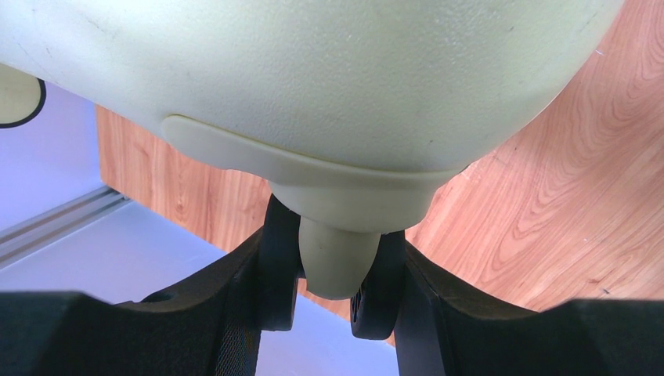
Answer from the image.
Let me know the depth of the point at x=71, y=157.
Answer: About 46.0 cm
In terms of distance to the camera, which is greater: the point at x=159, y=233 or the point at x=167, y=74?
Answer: The point at x=159, y=233
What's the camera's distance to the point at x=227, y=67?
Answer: About 5.7 cm
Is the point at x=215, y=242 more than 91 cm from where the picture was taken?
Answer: No
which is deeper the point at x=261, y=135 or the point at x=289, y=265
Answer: The point at x=289, y=265
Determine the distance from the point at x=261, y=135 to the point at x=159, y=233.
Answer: About 54.5 cm
